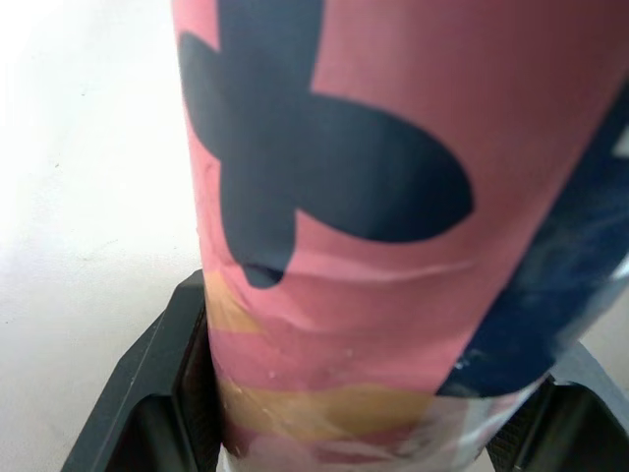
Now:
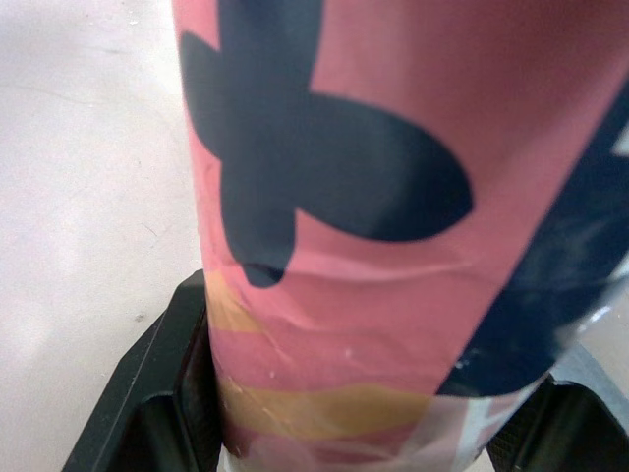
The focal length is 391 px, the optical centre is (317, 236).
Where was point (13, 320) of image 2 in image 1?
[168, 69]
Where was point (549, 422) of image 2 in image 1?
on the gripper
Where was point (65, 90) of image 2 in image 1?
out of view
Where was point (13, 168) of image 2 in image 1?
out of view
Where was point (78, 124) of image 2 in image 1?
out of view
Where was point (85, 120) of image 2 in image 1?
out of view
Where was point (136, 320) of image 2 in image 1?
hidden
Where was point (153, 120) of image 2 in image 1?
out of view
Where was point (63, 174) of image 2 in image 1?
out of view
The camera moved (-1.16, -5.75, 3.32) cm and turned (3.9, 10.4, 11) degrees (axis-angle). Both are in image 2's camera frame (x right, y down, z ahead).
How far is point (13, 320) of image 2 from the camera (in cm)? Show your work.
In image 1: (168, 69)
Lens distortion: small
Corrected for the turn = (168, 69) rotated by (-3.9, -10.4, -11) degrees = (55, 125)
Disparity in y = 125 - 320 = -195 px
Pixels from centre = 125 - 236 = -111 px
Depth = (focal length * move down - pixels from centre * move ahead) / disparity = (391 * (-5.75) - (-111) * 3.32) / (-195) = (-2248.25 - (-368.52)) / (-195) = -1879.73 / (-195) = 9.6 cm
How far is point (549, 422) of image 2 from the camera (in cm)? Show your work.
In image 1: it moves with the camera, so can't triangulate
Depth by eye: about 6.3 cm
